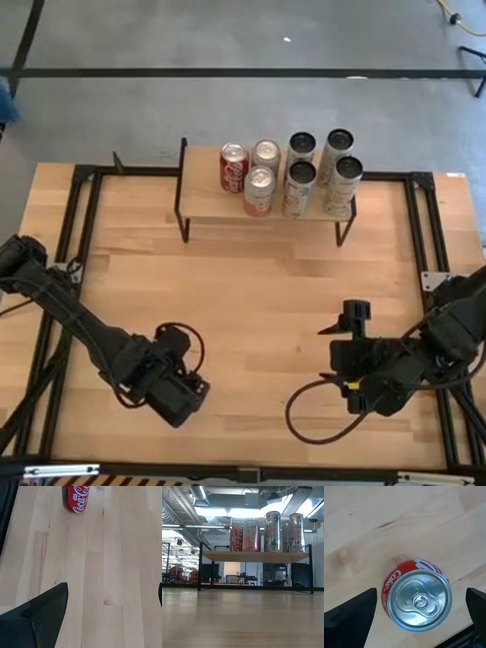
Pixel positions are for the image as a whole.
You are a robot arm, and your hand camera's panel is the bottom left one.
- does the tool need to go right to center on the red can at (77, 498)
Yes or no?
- no
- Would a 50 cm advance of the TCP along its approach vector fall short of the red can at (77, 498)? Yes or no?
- no
